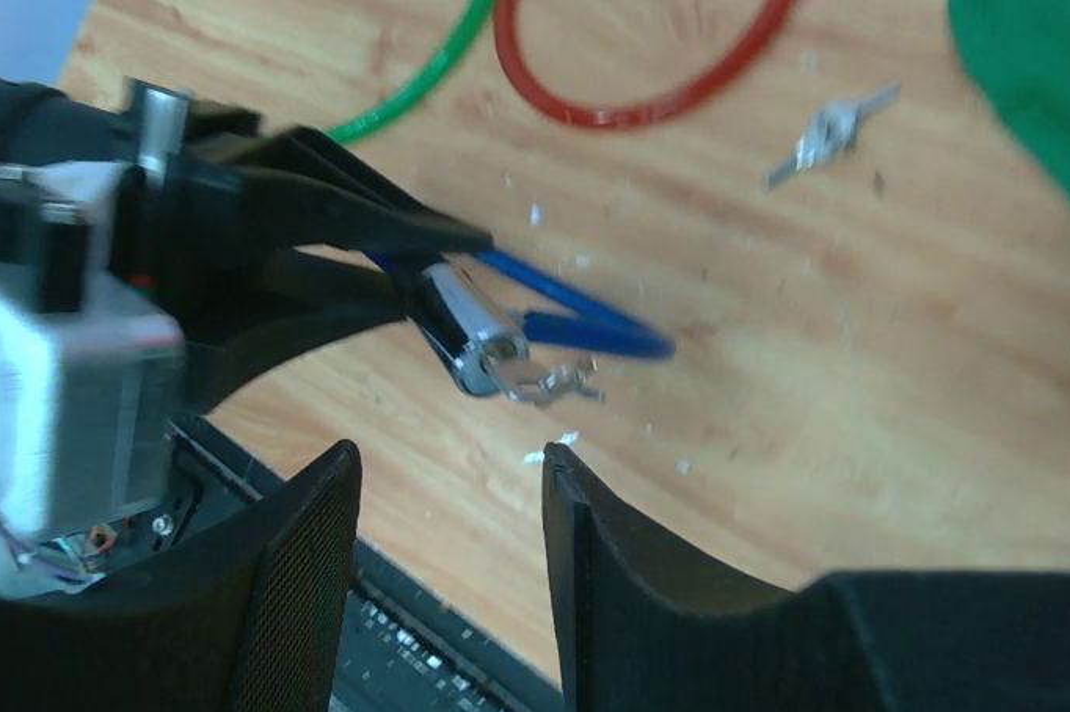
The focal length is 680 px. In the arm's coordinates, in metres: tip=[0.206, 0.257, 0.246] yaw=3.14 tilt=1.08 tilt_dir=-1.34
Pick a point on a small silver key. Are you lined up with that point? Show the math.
Small silver key: pixel (830, 134)
Where the gripper would land, going straight down: (644, 472)
Gap right in the image ≈ 0.101 m
Gap up in the image ≈ 0.167 m
Image right, in the arm's axes = (cos(yaw), sin(yaw)) = (cos(3.14), sin(3.14)) = (-1.000, 0.002)
Image up, in the arm's axes = (-sin(yaw), cos(yaw)) = (-0.002, -1.000)
Move = gap right × image right + gap up × image up = 0.101 × (-1.000, 0.002) + 0.167 × (-0.002, -1.000) = (-0.101, -0.167) m
Goal = tip + move = (0.206, 0.257) + (-0.101, -0.167) = (0.105, 0.090) m
Distance to move = √((-0.101)² + (-0.167)²) = 0.195 m
Lined up (within 0.02 m)? 0.195 ≥ 0.02, so no
